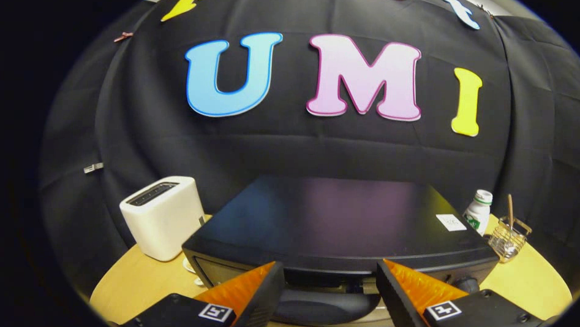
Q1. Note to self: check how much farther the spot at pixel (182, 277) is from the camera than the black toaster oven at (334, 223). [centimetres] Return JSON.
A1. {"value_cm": 11.6}

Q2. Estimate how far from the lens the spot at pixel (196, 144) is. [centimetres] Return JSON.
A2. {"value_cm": 59.4}

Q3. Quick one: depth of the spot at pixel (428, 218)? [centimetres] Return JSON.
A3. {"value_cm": 18.2}

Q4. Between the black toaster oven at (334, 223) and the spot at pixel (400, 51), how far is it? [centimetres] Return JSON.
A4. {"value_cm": 63.3}

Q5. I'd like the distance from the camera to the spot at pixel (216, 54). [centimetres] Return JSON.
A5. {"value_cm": 52.0}

